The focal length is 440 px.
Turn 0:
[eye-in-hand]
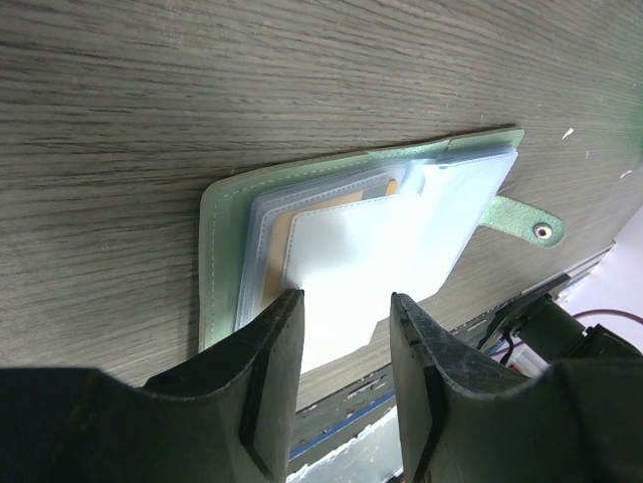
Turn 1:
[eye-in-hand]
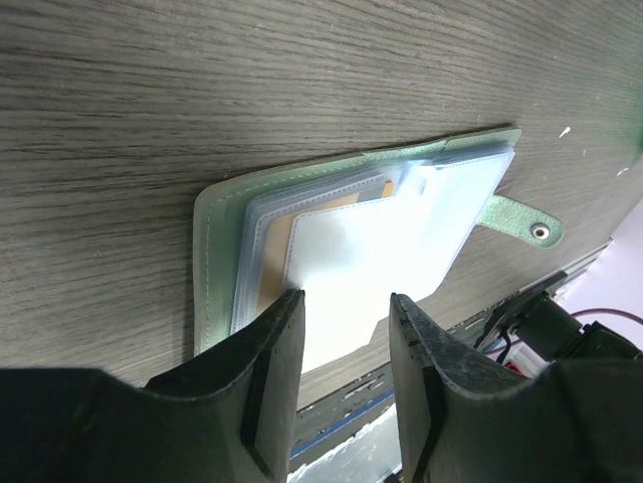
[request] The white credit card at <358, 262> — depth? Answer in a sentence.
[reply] The depth at the white credit card at <358, 262> is 171 mm.
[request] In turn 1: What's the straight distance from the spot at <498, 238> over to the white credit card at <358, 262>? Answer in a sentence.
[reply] From the spot at <498, 238> to the white credit card at <358, 262> it is 170 mm.
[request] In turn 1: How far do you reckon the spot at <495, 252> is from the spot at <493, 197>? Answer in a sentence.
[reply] Taking depth into account, the spot at <495, 252> and the spot at <493, 197> are 98 mm apart.
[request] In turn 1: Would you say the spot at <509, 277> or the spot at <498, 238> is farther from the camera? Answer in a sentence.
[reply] Between the spot at <509, 277> and the spot at <498, 238>, the greater distance from the camera belongs to the spot at <509, 277>.
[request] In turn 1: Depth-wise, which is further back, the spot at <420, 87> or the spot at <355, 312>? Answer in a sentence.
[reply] Of the spot at <420, 87> and the spot at <355, 312>, the camera is farther from the spot at <355, 312>.
